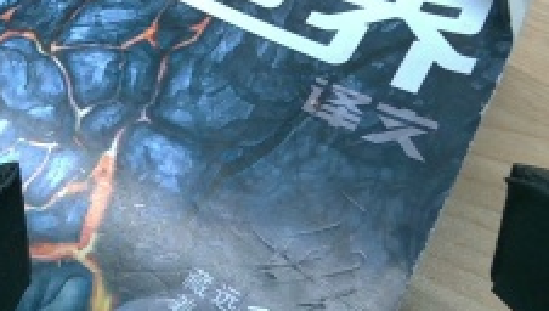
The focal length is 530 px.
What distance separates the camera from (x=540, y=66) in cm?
16.7

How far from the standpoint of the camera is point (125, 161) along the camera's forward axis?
112 millimetres

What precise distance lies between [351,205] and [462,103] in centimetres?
3.4

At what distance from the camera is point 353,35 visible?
0.426ft

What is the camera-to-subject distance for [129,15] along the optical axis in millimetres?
132

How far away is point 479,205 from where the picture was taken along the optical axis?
0.144m

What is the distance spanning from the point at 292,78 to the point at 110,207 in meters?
0.051

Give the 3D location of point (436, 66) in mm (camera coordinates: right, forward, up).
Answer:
(36, 123, 20)

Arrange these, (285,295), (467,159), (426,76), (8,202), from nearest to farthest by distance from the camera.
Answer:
(8,202) → (285,295) → (426,76) → (467,159)

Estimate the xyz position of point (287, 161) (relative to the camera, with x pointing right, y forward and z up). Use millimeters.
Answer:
(2, 113, -1)

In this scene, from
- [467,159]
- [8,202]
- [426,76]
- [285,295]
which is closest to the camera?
[8,202]

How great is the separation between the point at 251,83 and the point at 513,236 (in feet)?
0.206

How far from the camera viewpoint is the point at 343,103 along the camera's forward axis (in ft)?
0.395

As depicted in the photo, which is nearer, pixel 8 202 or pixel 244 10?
pixel 8 202

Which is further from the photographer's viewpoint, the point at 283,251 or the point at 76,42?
the point at 76,42

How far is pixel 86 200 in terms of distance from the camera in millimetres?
107

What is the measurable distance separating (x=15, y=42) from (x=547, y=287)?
123 mm

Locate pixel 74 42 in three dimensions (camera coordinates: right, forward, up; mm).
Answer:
(-50, 127, 28)

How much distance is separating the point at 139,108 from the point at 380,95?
0.178 ft

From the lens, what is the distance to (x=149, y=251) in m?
0.103

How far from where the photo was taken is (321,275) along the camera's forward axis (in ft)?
0.331

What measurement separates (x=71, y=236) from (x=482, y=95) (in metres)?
0.091

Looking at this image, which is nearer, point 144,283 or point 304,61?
point 144,283
